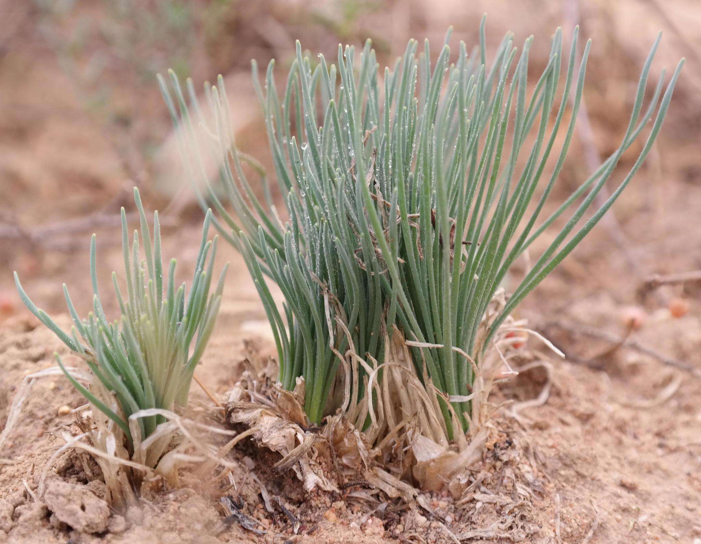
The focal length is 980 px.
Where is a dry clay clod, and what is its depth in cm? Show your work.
Location: (77, 507)
Edge pixels: (46, 489), (107, 524)
Apparent size = √((107 - 46)² + (524 - 489)²) = 70 px
Real size ≈ 1.6 cm
Depth = focal length × real size / apparent size = 980 × 1.6 / 70 = 22.4 cm
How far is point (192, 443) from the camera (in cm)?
23.7
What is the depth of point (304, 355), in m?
0.26
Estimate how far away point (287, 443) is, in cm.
24.3
